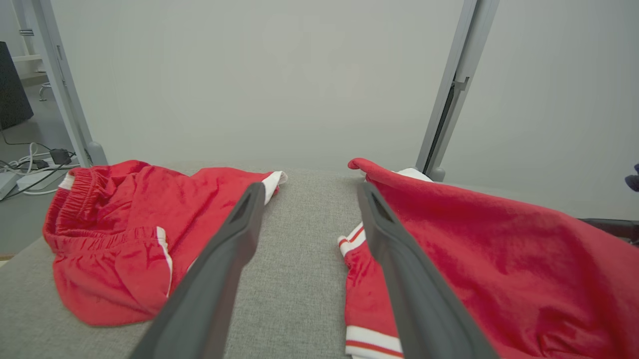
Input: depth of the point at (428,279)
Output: It's roughly 0.063 meters from the lens.
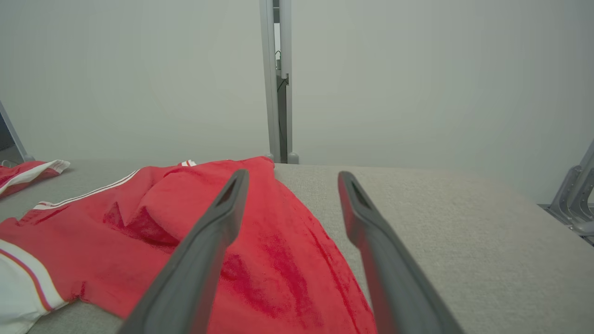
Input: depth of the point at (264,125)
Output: It's roughly 0.759 meters from the lens.
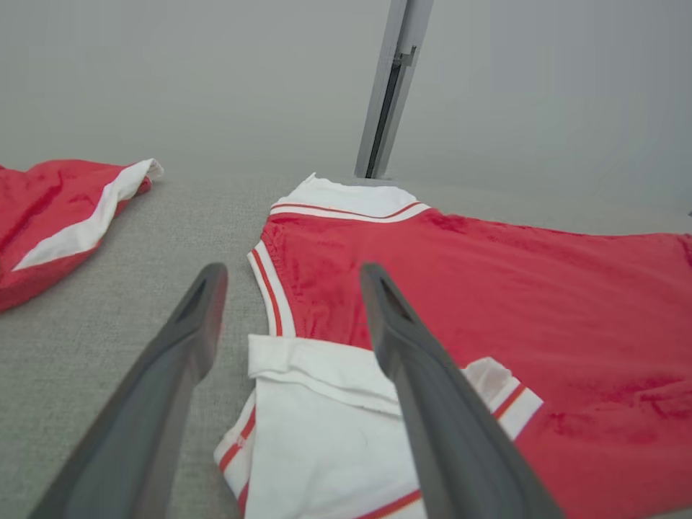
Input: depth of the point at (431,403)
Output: It's roughly 0.068 meters from the lens.
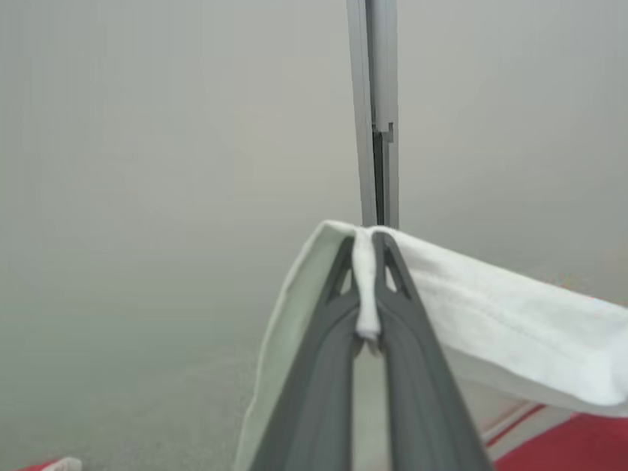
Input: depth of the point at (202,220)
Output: It's roughly 0.644 meters from the lens.
